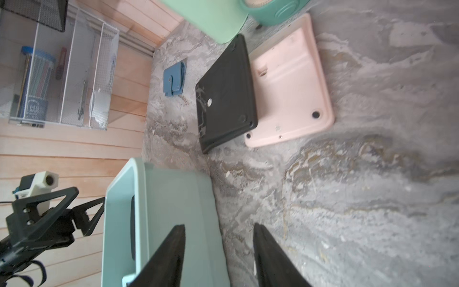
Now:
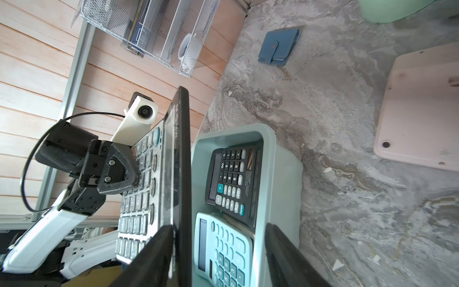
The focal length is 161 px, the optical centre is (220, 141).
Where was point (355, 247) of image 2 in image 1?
hidden
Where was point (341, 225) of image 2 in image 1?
[248, 223]
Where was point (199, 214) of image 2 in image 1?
[124, 278]
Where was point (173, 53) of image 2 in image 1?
[84, 113]
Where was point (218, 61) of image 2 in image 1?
[141, 105]
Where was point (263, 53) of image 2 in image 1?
[165, 88]
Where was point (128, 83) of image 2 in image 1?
[37, 158]
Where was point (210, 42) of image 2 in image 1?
[125, 92]
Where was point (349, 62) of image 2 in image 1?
hidden
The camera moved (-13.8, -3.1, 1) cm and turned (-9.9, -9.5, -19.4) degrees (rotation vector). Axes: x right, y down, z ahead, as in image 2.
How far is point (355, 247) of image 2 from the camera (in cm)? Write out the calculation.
Match in image 1: hidden, so can't triangulate
Depth ≈ 22.9 cm
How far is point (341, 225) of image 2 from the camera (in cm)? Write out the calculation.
Match in image 1: (248, 223)
Lens distortion: small, but non-square pixels can throw off triangulation
Depth ≈ 24.6 cm
